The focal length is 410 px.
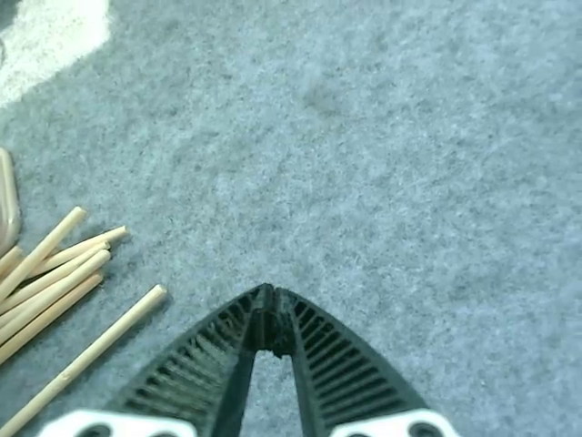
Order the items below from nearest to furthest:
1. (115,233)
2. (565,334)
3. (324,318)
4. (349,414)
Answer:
(349,414)
(324,318)
(565,334)
(115,233)

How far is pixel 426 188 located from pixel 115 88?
6.92 inches

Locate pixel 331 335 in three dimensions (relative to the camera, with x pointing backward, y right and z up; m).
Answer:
(-0.104, 0.008, -0.030)

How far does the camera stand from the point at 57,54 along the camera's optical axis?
9.85 inches

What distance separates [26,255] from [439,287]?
0.194 m

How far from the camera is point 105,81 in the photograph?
23.2cm

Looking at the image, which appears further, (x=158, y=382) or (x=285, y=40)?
(x=285, y=40)

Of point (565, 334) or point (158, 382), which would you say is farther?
point (565, 334)

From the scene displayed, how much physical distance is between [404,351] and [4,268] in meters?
0.181

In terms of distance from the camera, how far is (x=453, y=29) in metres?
0.189

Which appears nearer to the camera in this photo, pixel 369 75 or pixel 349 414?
pixel 349 414

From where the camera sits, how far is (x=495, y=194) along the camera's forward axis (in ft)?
0.523

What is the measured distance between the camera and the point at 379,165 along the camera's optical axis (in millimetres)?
175

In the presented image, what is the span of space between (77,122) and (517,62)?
0.727ft

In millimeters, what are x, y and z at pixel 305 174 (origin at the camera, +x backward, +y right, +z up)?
(-182, 2, 20)

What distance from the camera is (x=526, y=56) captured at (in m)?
0.176

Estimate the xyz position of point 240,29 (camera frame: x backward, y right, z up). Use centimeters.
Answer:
(-22.1, -3.3, 10.2)

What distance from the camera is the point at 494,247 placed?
0.501ft

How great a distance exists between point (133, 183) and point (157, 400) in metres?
0.142

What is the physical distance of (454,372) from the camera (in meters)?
0.142

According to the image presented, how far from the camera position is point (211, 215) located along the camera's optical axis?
186 mm

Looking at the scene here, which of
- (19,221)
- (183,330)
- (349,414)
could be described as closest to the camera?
(349,414)

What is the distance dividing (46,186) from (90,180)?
2.7 centimetres
